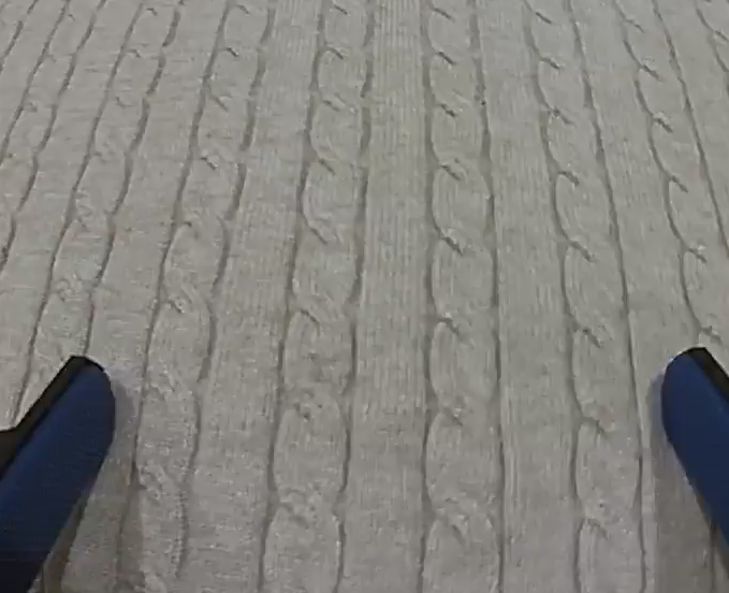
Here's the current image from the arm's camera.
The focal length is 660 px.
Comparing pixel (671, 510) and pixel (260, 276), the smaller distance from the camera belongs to pixel (671, 510).
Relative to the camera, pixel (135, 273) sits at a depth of 5.5 in.
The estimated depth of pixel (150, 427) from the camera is 4.8 in.
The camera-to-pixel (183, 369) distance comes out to 5.0 in.
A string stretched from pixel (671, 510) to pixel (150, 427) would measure 3.9 in.
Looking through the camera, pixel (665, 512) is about 4.3 in away.
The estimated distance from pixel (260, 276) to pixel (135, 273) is 1.1 in.
